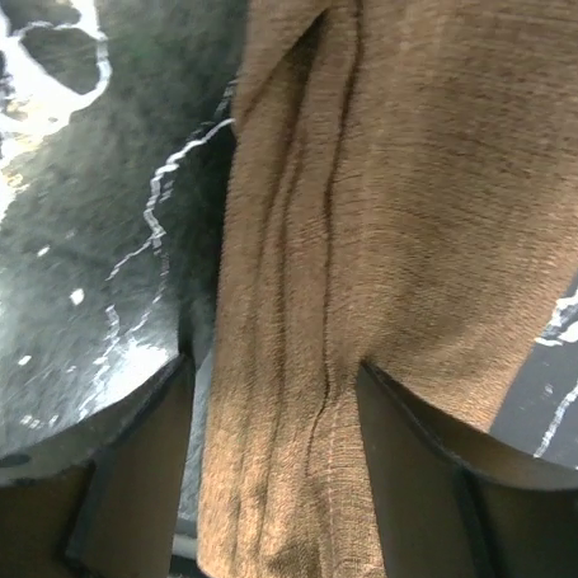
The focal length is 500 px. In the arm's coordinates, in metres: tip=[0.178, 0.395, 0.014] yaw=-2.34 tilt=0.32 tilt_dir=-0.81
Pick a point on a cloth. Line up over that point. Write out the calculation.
Cloth: at (440, 155)
Going straight down, the gripper lands at: (271, 375)
Error right in the picture ~ 0.041 m
Error up in the picture ~ 0.064 m
Picture right, in the arm's axes = (cos(yaw), sin(yaw)) = (cos(-2.34), sin(-2.34)) = (-0.696, -0.718)
Picture up, in the arm's axes = (-sin(yaw), cos(yaw)) = (0.718, -0.696)
Move = error right * picture right + error up * picture up = 0.041 * (-0.696, -0.718) + 0.064 * (0.718, -0.696) = (0.017, -0.074) m
Goal = tip + move = (0.178, 0.395) + (0.017, -0.074) = (0.195, 0.321) m
Length of the move = sqrt(0.017**2 + (-0.074)**2) = 0.076 m
Lined up to begin with (within 0.02 m)? 0.076 >= 0.02, so no
